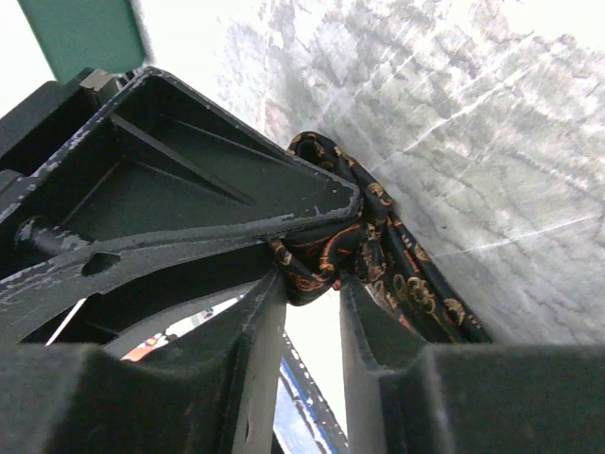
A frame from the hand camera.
[INFO] the point at <205, 354> distance from viewpoint: 7cm
[INFO] the point at <481, 261> to the point at <205, 354> dist: 8cm
[INFO] distance camera to the point at <481, 261>: 11cm
[INFO] the point at <153, 403> depth from viewpoint: 5cm
[INFO] the point at <58, 103> observed depth: 13cm
[INFO] the point at <354, 51> range from camera: 12cm
[INFO] camera range to the point at <370, 143>: 14cm
